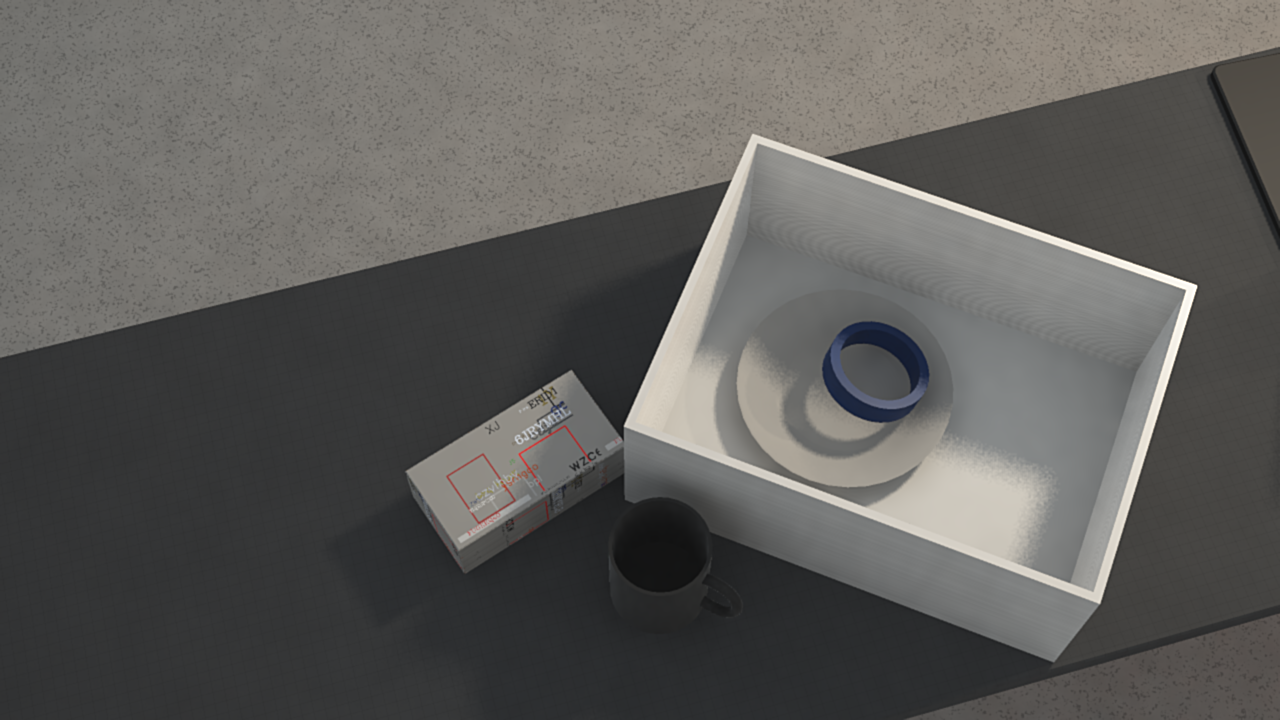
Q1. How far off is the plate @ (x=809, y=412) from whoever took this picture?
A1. 5.4 feet

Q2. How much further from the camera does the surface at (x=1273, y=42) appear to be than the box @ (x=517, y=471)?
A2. 3.5 feet

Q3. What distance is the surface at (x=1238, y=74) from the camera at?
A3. 5.9 feet

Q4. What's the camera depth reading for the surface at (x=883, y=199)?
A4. 5.2 feet

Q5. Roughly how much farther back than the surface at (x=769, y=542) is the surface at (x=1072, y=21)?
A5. 3.5 feet

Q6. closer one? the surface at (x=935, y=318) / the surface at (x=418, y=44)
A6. the surface at (x=935, y=318)

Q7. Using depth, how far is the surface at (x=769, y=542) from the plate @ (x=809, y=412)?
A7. 0.5 feet

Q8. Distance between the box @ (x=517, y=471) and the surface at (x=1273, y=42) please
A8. 5.2 feet

